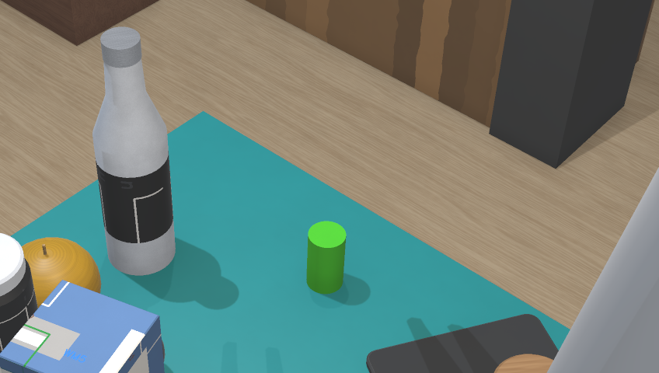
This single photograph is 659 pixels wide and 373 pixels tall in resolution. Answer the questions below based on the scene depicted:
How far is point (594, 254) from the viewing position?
2.09 meters

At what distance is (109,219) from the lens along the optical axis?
981mm

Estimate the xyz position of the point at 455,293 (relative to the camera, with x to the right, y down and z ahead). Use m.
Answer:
(0.110, 0.093, 1.015)

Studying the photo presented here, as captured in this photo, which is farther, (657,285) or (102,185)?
(102,185)

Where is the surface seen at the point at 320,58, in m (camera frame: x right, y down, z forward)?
(-0.019, -0.276, 2.503)

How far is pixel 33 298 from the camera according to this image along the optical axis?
0.85 meters

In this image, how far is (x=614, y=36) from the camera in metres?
2.17

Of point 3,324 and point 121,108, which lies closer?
point 3,324

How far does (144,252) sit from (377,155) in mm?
1306

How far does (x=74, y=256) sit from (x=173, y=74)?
5.054 ft

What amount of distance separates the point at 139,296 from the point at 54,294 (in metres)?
0.27

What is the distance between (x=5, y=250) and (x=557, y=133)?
5.048 feet

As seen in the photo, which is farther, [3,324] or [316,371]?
[316,371]

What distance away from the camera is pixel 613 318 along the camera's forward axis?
0.36 metres

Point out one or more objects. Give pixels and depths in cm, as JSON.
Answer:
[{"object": "bottle", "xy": [132, 162], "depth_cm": 92.8}]

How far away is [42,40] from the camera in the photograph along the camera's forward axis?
8.242 ft

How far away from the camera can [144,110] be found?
91.7cm

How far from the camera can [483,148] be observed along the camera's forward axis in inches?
90.58
